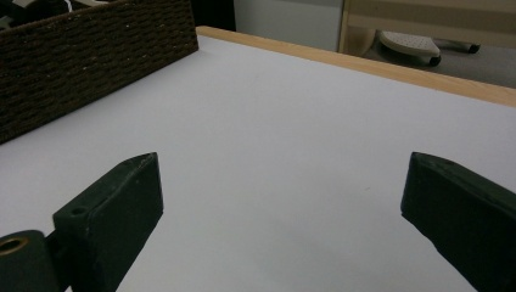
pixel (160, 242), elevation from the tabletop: 0 centimeters
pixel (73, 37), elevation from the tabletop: 10 centimeters
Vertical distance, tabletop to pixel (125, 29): 8 centimeters
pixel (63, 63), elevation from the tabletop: 7 centimeters
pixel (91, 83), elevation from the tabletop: 3 centimeters
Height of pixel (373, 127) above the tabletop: 0 centimeters
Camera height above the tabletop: 21 centimeters
